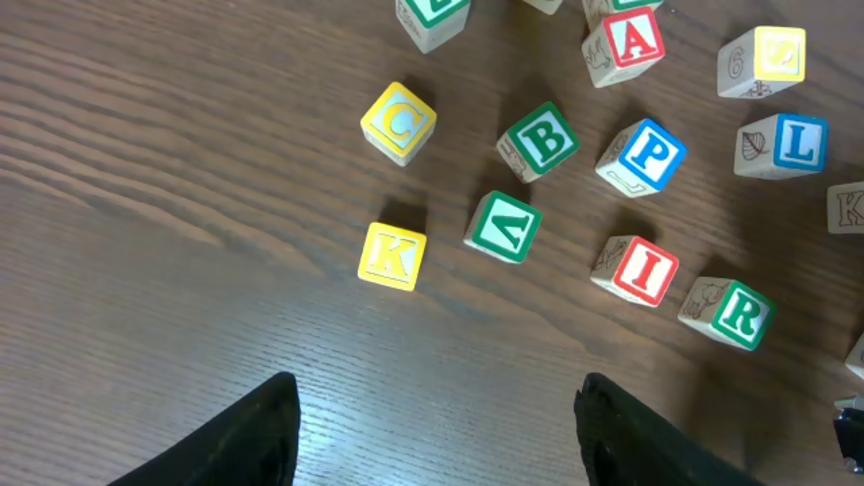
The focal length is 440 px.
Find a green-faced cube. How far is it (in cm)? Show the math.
Position in the image: (505, 222)
Edge pixels: (475, 215), (532, 240)
Size in the image = √((532 - 475)² + (240 - 215)²) = 62 px
Actual size ≈ 3.3 cm
Depth = focal length × actual size / size in the image = 440 × 3.3 / 62 = 23.4 cm
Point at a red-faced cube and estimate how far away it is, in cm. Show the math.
Position in the image: (635, 270)
Edge pixels: (621, 297), (649, 241)
Size in the image = √((649 - 621)² + (297 - 241)²) = 63 px
Actual size ≈ 3.4 cm
Depth = focal length × actual size / size in the image = 440 × 3.4 / 63 = 23.7 cm
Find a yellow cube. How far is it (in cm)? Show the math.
Position in the image: (394, 247)
Edge pixels: (363, 249), (420, 264)
Size in the image = √((420 - 363)² + (264 - 249)²) = 59 px
Actual size ≈ 3.0 cm
Depth = focal length × actual size / size in the image = 440 × 3.0 / 59 = 22.4 cm
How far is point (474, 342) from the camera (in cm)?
25.9
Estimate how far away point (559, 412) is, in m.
0.262
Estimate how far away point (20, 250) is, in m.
0.242
